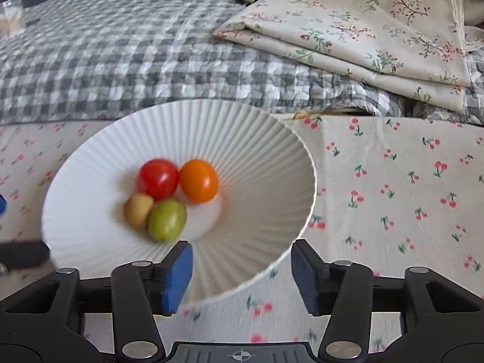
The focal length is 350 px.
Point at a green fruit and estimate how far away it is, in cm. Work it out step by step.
Location: (168, 218)
Opposite edges: (156, 240), (176, 200)
Size in the image = sqrt((176 - 156)**2 + (240 - 200)**2) = 45 px
True size ~ 3.2 cm
Distance = focal length * true size / size in the image = 350 * 3.2 / 45 = 24.9 cm
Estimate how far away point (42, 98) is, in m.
0.40
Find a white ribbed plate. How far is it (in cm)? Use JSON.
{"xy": [238, 234], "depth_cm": 24.2}
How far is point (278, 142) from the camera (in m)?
0.28
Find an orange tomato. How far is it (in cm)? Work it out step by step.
Location: (199, 182)
Opposite edges: (198, 159), (198, 203)
Size in the image = 203 - 159 = 44 px
True size ~ 3.5 cm
Distance = focal length * true size / size in the image = 350 * 3.5 / 44 = 27.8 cm
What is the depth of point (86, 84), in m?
0.39
